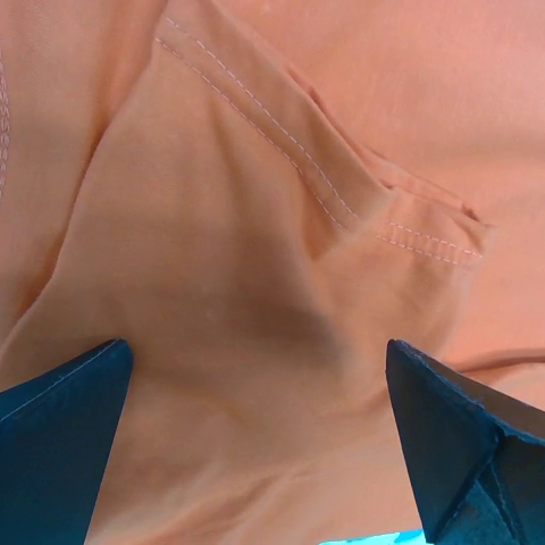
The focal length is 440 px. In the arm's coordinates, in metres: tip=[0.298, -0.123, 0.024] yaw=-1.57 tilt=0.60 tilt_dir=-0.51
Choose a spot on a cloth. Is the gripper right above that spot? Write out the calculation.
Cloth: pixel (175, 176)
Going straight down, the gripper lands at: (252, 343)
Gap right in the picture ≈ -0.022 m
Gap up in the picture ≈ 0.057 m
Picture right, in the arm's axes = (cos(yaw), sin(yaw)) = (cos(-1.57), sin(-1.57)) = (0.001, -1.000)
Picture up, in the arm's axes = (-sin(yaw), cos(yaw)) = (1.000, 0.001)
Move = gap right × picture right + gap up × picture up = -0.022 × (0.001, -1.000) + 0.057 × (1.000, 0.001) = (0.057, 0.022) m
Goal = tip + move = (0.298, -0.123) + (0.057, 0.022) = (0.355, -0.101) m
Distance to move = √(0.057² + 0.022²) = 0.061 m
Lined up (within 0.02 m)? 0.061 ≥ 0.02, so no
